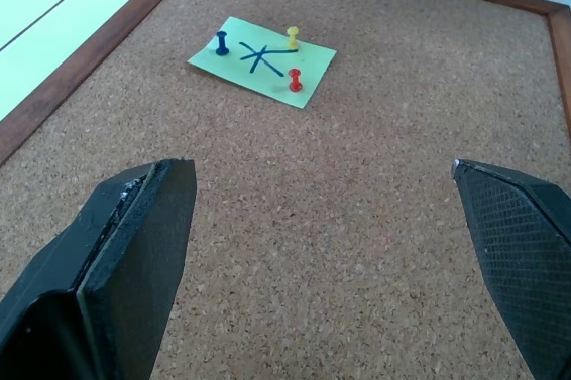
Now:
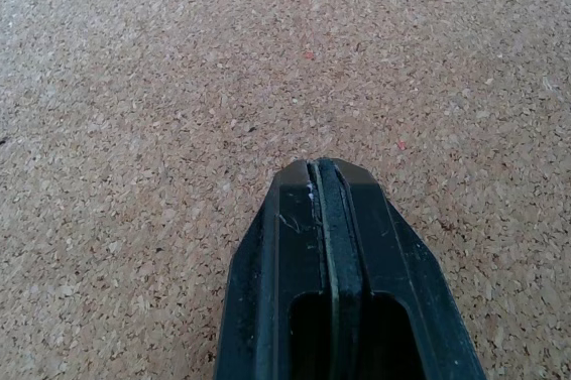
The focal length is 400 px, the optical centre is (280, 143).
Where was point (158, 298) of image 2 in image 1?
[233, 325]
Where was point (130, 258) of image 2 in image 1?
[213, 297]
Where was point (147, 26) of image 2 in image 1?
[215, 122]
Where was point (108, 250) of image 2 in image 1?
[197, 290]
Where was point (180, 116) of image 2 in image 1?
[242, 198]
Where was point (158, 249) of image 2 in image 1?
[231, 292]
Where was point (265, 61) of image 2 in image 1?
[301, 164]
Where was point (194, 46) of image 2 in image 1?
[250, 144]
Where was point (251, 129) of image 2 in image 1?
[291, 214]
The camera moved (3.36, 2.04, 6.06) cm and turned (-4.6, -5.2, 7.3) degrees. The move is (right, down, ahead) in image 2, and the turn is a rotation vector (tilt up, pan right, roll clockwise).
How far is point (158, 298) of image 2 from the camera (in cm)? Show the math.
In image 1: (233, 325)
Lens distortion: small
With the camera's turn undone = (233, 325) rotated by (4.6, 5.2, -7.3) degrees = (291, 289)
Parallax in x = 291 - 158 = 133 px
Pixels from centre = 291 - 280 = 11 px
Depth = (focal length * move right - pixels from centre * move ahead) / parallax = (400 * 3.36 - 11 * 6.06) / 133 = (1344 - 66.66) / 133 = 1277.34 / 133 = 9.6 cm
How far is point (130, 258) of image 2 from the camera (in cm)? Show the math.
In image 1: (213, 297)
Lens distortion: small
With the camera's turn undone = (213, 297) rotated by (4.6, 5.2, -7.3) degrees = (268, 265)
Parallax in x = 268 - 130 = 138 px
Pixels from centre = 268 - 280 = -12 px
Depth = (focal length * move right - pixels from centre * move ahead) / parallax = (400 * 3.36 - (-12) * 6.06) / 138 = (1344 - (-72.72)) / 138 = 1416.72 / 138 = 10.3 cm
